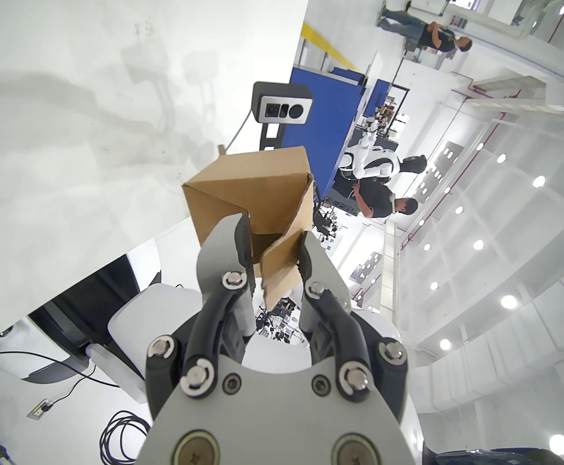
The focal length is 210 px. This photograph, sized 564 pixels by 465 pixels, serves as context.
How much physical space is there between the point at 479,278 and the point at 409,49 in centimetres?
577.2

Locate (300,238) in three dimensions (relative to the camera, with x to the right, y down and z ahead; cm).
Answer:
(1.7, 0.0, 13.3)

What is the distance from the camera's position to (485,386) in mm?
3416

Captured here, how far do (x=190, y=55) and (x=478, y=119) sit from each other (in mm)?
7742

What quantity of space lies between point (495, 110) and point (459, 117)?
87.4 cm

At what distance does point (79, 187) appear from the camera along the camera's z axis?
0.224 m

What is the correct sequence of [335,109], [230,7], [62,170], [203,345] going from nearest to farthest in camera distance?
[203,345], [62,170], [230,7], [335,109]

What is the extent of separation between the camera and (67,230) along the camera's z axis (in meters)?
0.232

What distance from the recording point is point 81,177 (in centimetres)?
22.1

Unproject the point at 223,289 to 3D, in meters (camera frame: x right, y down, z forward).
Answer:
(-0.021, 0.021, 0.086)

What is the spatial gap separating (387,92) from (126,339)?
3.262 meters

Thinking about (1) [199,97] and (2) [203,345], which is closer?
(2) [203,345]

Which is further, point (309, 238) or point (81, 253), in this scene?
point (81, 253)

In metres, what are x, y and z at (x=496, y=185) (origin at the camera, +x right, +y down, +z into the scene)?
(5.137, -1.223, 4.515)

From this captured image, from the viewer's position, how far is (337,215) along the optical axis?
23.548ft

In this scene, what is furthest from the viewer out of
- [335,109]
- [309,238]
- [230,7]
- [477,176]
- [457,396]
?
[477,176]

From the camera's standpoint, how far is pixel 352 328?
0.240ft

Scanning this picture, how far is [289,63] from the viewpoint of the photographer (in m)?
0.484

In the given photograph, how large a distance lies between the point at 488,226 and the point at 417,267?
217.7 centimetres

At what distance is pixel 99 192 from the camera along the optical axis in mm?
247

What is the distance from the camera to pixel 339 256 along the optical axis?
717.4 centimetres

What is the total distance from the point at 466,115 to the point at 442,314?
5165 mm

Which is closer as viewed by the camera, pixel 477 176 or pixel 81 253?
pixel 81 253
